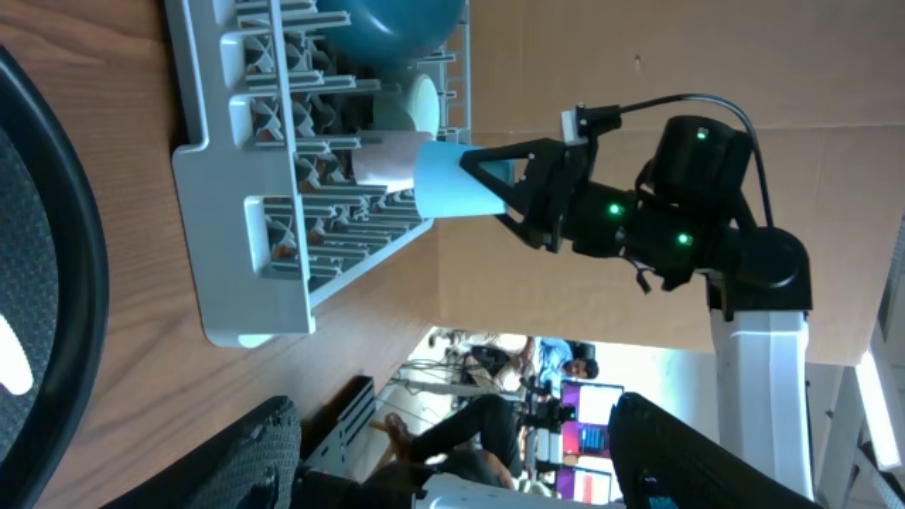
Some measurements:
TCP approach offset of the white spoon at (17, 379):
124 millimeters
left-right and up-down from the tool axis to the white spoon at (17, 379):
Left by 242 millimeters; down by 100 millimeters
